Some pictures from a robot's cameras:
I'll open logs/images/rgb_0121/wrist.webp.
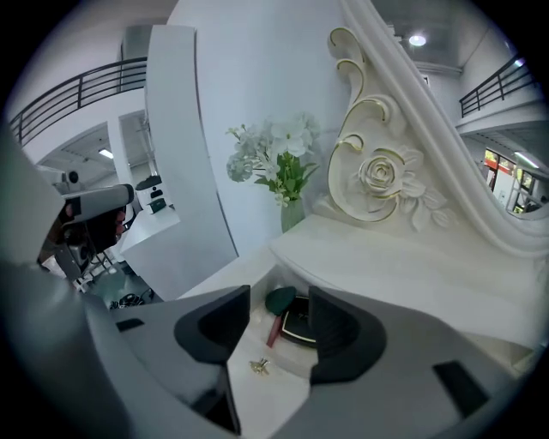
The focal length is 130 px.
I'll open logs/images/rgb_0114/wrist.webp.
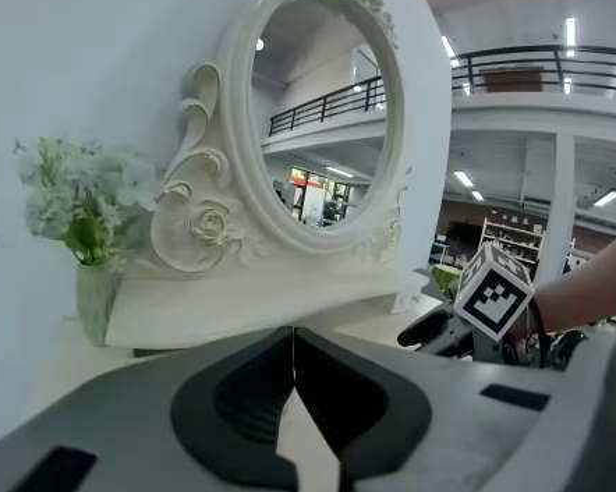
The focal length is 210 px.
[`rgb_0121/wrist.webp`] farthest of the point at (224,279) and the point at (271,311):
the point at (224,279)
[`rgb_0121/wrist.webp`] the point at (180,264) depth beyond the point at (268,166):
48.9 centimetres
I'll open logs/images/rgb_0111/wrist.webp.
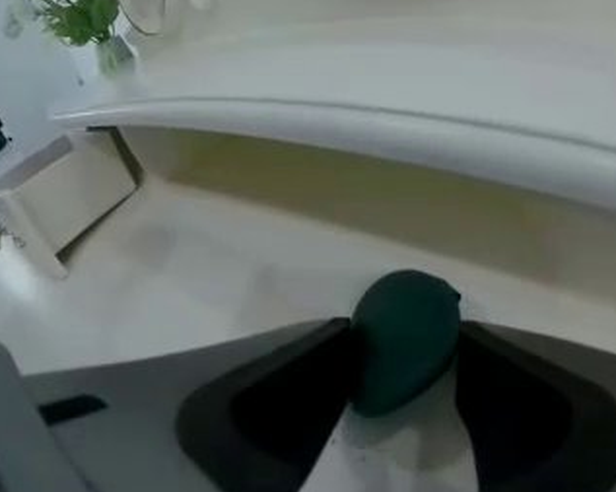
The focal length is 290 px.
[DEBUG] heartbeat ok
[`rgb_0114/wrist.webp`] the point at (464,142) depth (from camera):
274.2 centimetres
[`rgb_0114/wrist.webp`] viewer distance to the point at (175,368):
6.5 centimetres
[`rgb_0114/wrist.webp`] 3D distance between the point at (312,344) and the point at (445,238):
698.0 centimetres
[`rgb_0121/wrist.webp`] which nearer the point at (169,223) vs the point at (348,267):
the point at (348,267)
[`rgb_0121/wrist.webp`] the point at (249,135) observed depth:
14.7 centimetres
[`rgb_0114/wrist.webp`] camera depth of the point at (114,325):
16.7 centimetres
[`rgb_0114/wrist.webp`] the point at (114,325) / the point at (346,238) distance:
44.7 centimetres
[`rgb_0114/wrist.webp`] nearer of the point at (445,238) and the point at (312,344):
the point at (312,344)
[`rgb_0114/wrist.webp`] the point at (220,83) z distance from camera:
23.0 centimetres
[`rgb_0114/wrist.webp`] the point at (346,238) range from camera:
49.1 centimetres
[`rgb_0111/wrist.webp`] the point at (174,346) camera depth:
15.5 centimetres
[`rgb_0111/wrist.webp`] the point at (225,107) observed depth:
9.3 centimetres
